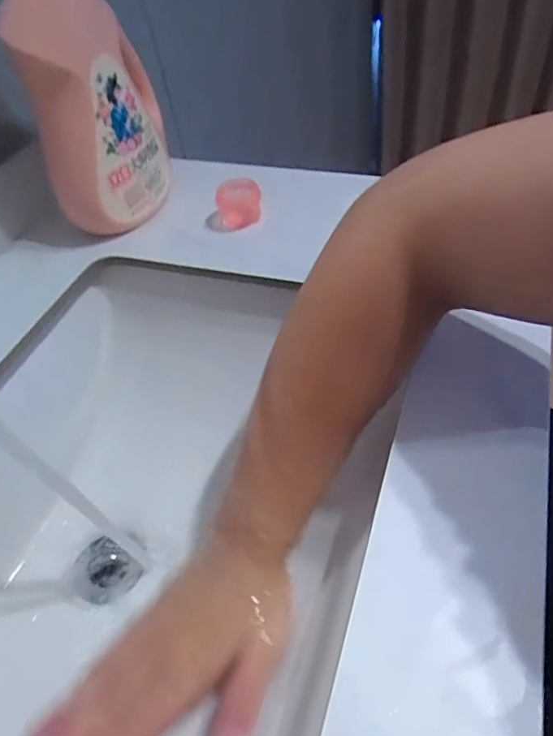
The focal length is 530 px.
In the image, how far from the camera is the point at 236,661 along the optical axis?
1.066 feet

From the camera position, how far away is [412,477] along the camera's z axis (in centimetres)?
30.7

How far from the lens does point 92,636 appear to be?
16.06 inches

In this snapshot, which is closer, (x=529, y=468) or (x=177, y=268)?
(x=529, y=468)

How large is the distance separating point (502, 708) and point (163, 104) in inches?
32.52

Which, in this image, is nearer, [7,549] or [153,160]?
[7,549]

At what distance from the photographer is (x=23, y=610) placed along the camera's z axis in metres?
0.42

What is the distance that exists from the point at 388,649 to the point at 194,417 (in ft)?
0.95

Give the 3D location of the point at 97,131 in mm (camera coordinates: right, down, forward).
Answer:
(-148, -196, 456)

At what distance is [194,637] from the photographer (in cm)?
33.7

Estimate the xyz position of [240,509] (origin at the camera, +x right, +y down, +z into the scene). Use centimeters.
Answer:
(-2.3, 9.2, 34.5)

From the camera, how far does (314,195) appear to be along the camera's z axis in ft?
1.70

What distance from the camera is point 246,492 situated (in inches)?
13.56

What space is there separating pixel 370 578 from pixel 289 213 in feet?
1.16

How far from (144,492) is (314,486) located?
0.20m

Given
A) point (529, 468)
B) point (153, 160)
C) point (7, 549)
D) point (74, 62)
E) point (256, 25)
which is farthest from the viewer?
point (256, 25)

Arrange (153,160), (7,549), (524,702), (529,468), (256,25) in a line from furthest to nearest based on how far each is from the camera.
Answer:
(256,25)
(153,160)
(7,549)
(529,468)
(524,702)

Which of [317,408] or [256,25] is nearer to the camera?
[317,408]

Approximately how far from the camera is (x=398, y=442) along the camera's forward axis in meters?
0.33

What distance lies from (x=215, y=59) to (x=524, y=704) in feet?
2.38

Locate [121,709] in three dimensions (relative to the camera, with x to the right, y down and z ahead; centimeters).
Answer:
(-9.4, 20.8, 32.4)

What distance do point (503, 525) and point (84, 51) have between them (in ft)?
1.48

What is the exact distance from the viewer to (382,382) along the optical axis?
31.7cm
